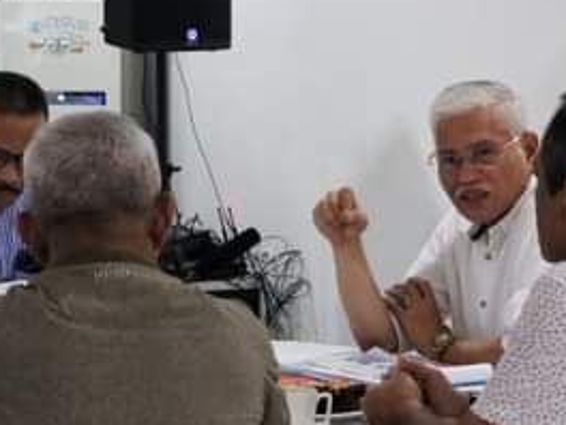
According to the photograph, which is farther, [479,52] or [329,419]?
[479,52]

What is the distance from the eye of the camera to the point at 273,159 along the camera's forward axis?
6.99 m

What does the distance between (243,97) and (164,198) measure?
15.2ft

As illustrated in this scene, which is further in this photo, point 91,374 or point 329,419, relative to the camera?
point 329,419

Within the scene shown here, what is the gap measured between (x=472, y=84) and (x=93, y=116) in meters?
1.67

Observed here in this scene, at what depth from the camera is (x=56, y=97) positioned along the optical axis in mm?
7394

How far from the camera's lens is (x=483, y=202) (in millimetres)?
3933

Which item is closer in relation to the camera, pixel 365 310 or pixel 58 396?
pixel 58 396

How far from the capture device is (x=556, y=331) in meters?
2.54

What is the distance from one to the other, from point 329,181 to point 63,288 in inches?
169

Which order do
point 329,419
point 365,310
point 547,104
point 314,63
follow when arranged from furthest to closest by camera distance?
point 314,63 → point 547,104 → point 365,310 → point 329,419

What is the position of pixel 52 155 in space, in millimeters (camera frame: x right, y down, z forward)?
(-277, -68, 2393)

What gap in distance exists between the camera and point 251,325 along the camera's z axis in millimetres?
2399

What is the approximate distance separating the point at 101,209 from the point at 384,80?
390 centimetres

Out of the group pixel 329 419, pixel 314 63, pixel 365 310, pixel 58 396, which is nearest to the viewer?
pixel 58 396

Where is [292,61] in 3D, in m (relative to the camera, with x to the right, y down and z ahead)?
(0.03, -0.51, 6.83)

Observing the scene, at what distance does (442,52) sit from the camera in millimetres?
5903

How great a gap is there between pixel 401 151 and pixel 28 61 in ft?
6.17

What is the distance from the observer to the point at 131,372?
2252 mm

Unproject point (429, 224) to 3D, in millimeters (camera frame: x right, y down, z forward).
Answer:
(432, 36, 5908)

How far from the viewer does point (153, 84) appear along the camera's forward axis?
7499 mm

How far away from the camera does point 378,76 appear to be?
626cm

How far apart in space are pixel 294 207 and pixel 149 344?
15.0 feet
